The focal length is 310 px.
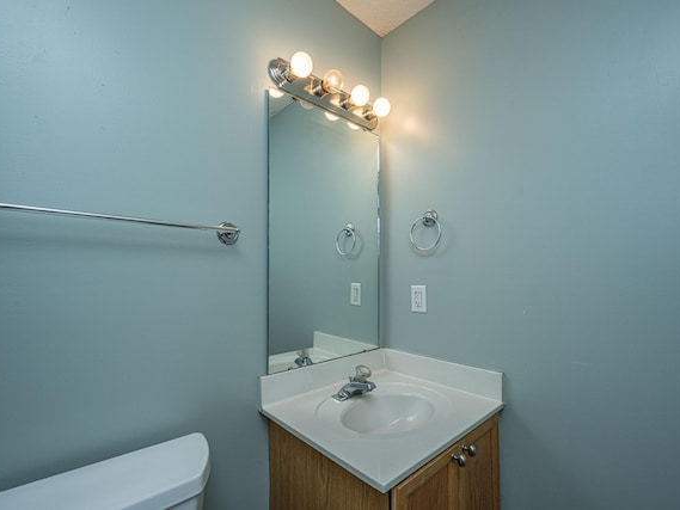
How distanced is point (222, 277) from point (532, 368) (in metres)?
1.11

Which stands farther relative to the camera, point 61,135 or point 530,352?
point 530,352

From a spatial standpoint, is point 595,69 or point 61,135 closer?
point 61,135

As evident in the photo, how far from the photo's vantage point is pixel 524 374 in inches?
43.9

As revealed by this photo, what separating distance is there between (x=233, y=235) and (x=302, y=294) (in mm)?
382

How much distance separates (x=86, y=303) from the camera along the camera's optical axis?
78cm

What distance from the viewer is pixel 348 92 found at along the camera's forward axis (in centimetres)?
142

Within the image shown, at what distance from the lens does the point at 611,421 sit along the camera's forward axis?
952 mm

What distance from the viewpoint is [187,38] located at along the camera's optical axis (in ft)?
3.19

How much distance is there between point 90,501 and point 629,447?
1387 mm

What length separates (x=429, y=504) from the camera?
838 millimetres

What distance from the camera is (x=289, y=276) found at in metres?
1.21

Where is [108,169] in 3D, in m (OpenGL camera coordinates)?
(-0.63, 0.23, -0.82)

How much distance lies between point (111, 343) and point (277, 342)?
52 cm

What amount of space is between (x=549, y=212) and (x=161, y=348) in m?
1.31

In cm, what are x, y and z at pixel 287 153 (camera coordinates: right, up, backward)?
(-21, 40, -122)

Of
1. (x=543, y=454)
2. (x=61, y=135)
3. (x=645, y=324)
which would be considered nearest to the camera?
(x=61, y=135)

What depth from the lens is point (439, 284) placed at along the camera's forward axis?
134 centimetres

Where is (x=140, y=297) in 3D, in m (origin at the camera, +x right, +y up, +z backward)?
(-0.56, -0.12, -0.86)

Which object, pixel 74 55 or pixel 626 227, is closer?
pixel 74 55

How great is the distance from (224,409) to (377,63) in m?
1.69

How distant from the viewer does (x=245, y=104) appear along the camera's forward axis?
3.62ft

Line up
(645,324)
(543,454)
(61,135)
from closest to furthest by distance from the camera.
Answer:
(61,135) → (645,324) → (543,454)
